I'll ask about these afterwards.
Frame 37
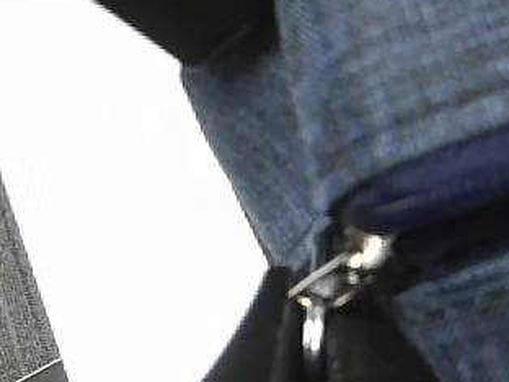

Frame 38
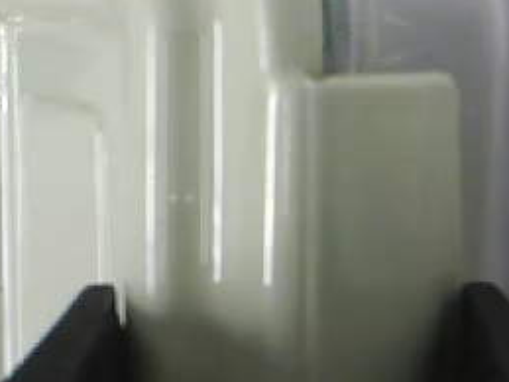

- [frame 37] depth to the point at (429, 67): 62 millimeters
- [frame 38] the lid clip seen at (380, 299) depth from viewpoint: 98 millimeters
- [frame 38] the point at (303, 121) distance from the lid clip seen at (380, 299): 21 millimeters
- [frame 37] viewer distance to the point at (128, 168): 303 millimeters
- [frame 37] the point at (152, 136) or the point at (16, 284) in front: the point at (152, 136)
